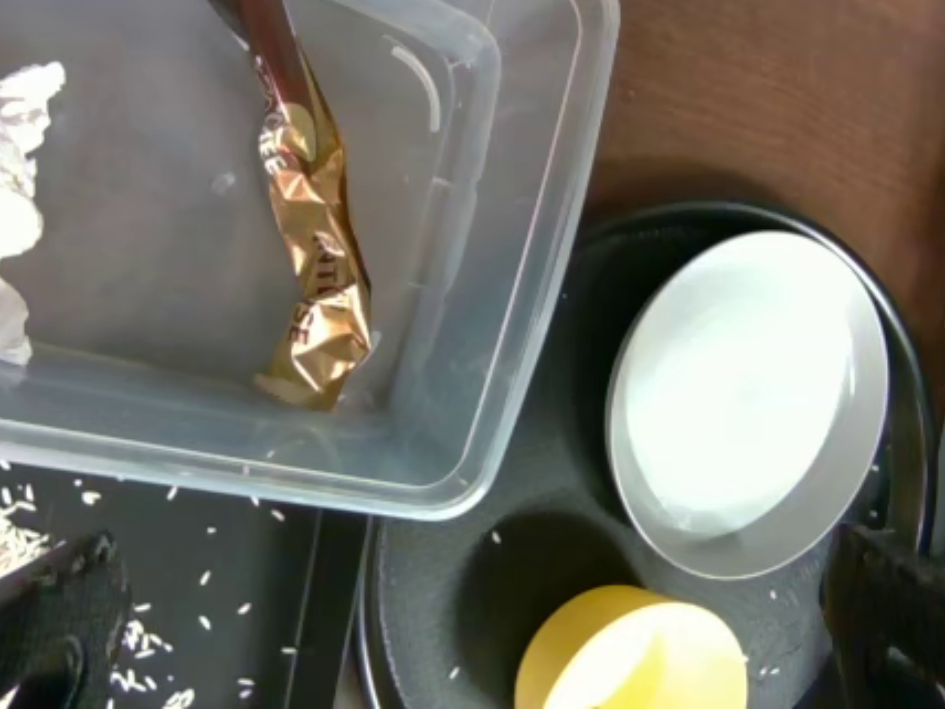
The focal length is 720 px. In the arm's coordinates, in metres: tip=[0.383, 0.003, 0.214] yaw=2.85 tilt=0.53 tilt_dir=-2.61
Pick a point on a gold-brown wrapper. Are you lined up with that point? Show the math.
Gold-brown wrapper: at (325, 347)
Where the gripper would land: (289, 361)
Gap right in the picture ≈ 0.013 m
Gap up in the picture ≈ 0.006 m
Picture right, in the arm's axes = (cos(yaw), sin(yaw)) = (cos(2.85), sin(2.85)) = (-0.958, 0.287)
Picture up, in the arm's axes = (-sin(yaw), cos(yaw)) = (-0.287, -0.958)
Move = gap right × picture right + gap up × picture up = 0.013 × (-0.958, 0.287) + 0.006 × (-0.287, -0.958) = (-0.014, -0.002) m
Target = tip + move = (0.383, 0.003) + (-0.014, -0.002) = (0.369, 0.001) m
Distance to move = √((-0.014)² + (-0.002)²) = 0.014 m
Lined up (within 0.02 m)? 0.014 < 0.02, so yes
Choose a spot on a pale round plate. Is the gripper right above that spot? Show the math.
Pale round plate: at (747, 400)
Where the gripper would land: (289, 361)
Gap right in the picture ≈ 0.251 m
Gap up in the picture ≈ -0.036 m
Picture right, in the arm's axes = (cos(yaw), sin(yaw)) = (cos(2.85), sin(2.85)) = (-0.958, 0.287)
Picture up, in the arm's axes = (-sin(yaw), cos(yaw)) = (-0.287, -0.958)
Move = gap right × picture right + gap up × picture up = 0.251 × (-0.958, 0.287) + (-0.036) × (-0.287, -0.958) = (-0.230, 0.107) m
Target = tip + move = (0.383, 0.003) + (-0.230, 0.107) = (0.153, 0.110) m
Distance to move = √((-0.230)² + 0.107²) = 0.254 m
Lined up (within 0.02 m)? 0.254 ≥ 0.02, so no
